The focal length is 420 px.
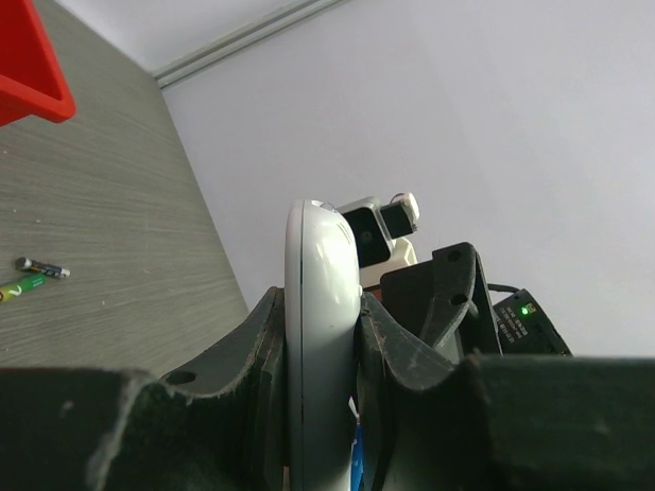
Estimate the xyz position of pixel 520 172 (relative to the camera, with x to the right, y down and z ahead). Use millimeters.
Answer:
(348, -132, 744)

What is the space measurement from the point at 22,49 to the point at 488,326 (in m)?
0.40

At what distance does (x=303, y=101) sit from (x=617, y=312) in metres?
0.68

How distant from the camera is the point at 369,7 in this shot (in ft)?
2.61

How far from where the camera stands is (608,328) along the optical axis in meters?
0.71

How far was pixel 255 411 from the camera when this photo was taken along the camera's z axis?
7.2cm

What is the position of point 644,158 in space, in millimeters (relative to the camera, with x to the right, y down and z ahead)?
(557, -153, 718)

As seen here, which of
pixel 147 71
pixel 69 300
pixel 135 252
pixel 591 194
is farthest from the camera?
pixel 147 71

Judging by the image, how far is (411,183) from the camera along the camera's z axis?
76.8cm

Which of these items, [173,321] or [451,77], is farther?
[451,77]

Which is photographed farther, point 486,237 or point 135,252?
point 486,237

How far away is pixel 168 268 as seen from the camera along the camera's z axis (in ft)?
1.77

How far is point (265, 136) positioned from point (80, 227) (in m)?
0.46

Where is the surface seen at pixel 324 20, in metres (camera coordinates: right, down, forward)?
(-0.006, -0.435, 0.805)

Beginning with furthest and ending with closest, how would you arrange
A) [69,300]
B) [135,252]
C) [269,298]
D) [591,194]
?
[591,194]
[135,252]
[69,300]
[269,298]

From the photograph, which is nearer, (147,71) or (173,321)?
(173,321)

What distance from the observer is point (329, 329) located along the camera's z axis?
101 mm

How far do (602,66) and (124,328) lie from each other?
86.5 centimetres

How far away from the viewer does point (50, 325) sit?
32.3 cm

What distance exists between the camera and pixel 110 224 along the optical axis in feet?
1.50

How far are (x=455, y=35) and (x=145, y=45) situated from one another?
56.5 cm

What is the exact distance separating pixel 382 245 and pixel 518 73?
0.65m

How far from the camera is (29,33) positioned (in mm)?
331
